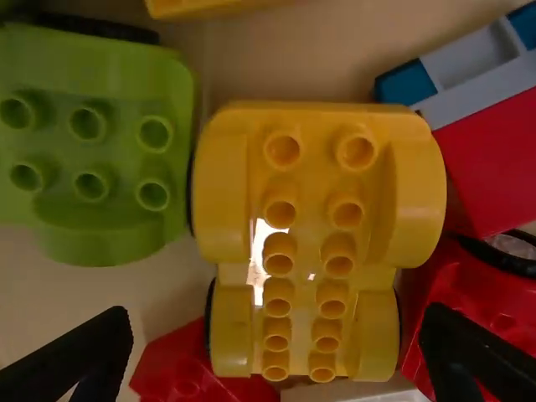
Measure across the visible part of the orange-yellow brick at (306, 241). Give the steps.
True size ≈ 5.6 cm
Endpoints: (197, 239), (435, 245)
Size in pixels = sqrt((435 - 197)^2 + (245 - 239)^2) = 238 px
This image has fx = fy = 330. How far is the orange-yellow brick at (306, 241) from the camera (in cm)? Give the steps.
Distance from the camera = focal length * true size / size in pixels = 330 * 5.6 / 238 = 7.8 cm
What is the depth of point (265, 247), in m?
0.089
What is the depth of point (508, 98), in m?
0.078
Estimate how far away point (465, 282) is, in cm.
10.1
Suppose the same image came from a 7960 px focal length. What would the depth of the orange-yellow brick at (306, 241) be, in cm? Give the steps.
Distance from the camera = focal length * true size / size in pixels = 7960 * 5.6 / 238 = 187.3 cm
